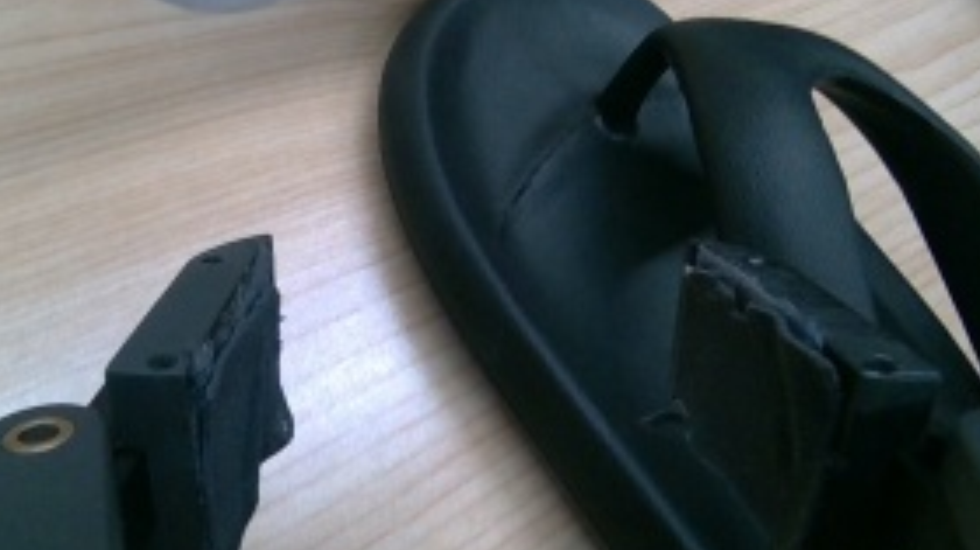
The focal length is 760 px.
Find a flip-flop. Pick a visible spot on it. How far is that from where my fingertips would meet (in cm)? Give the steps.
Where the fingertips would meet: at (470, 297), depth ≈ 11.2 cm
Flip-flop: at (596, 145), depth ≈ 19.7 cm
Ahead = object depth − fingertip depth = 19.7 − 11.2 = 8.5 cm
Right of the fingertips ≈ 4.0 cm
Down from the fingertips ≈ -3.8 cm
Distance = √(ahead² + right² + down²) = √(8.5² + 4.0² + (-3.8)²) = 10.1 cm
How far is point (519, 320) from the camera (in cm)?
15.9
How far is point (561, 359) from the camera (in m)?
0.156
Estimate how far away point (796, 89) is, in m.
0.157
